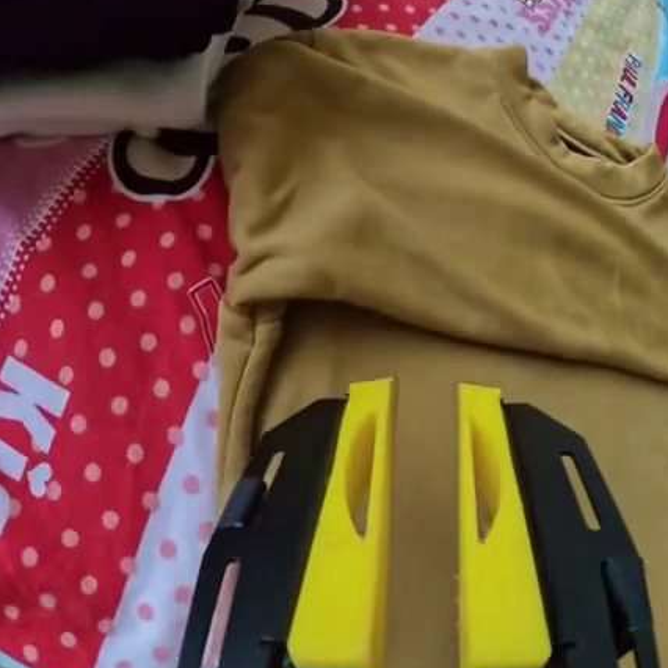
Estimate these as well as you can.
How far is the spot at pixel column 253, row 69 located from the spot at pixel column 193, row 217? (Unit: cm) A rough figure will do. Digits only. 11
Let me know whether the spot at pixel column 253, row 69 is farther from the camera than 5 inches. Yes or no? Yes
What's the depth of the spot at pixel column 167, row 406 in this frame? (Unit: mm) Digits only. 245
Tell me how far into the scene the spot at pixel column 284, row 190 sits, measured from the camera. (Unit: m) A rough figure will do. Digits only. 0.28
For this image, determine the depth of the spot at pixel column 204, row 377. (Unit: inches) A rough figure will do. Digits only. 10
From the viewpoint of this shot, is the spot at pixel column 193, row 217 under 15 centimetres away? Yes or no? No
